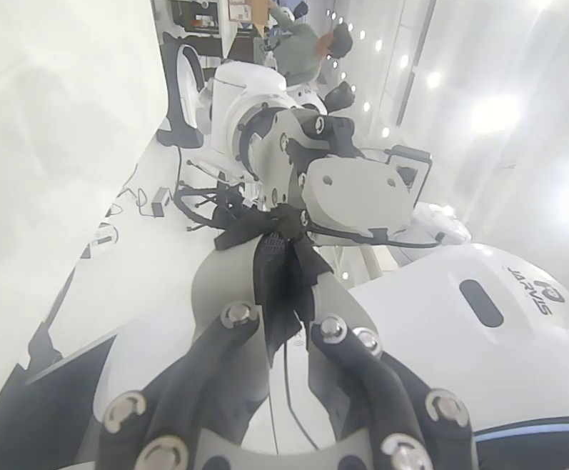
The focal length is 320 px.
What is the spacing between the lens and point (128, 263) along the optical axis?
2.027 m

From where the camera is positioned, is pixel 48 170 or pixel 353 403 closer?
pixel 353 403

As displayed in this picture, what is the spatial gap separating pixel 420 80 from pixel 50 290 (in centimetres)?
623.0

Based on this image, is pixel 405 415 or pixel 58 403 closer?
pixel 405 415

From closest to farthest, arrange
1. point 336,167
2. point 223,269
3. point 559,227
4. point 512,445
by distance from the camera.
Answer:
point 223,269 < point 336,167 < point 512,445 < point 559,227

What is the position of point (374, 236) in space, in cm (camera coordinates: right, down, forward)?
(4.3, 0.1, 15.0)

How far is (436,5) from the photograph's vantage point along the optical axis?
4.995 meters

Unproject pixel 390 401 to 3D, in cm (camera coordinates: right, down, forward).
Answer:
(2.3, 3.6, 6.7)

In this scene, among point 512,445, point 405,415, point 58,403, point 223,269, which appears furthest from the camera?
point 58,403

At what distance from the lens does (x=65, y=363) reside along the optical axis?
0.603m

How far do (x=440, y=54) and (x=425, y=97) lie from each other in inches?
24.20

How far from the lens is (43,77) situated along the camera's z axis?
0.329 metres

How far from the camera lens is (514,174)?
4.202 metres

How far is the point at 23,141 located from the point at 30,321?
0.542 feet

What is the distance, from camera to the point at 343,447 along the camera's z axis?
6.2 cm

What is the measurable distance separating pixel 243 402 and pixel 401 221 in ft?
0.366

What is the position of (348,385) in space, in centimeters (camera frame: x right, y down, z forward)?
(1.6, 3.7, 7.6)

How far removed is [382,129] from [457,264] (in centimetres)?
629.7

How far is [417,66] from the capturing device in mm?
5401

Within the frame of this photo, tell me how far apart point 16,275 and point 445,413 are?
34.9cm

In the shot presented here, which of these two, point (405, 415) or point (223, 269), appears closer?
point (405, 415)

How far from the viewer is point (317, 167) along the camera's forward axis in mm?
159

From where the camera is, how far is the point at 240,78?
302mm
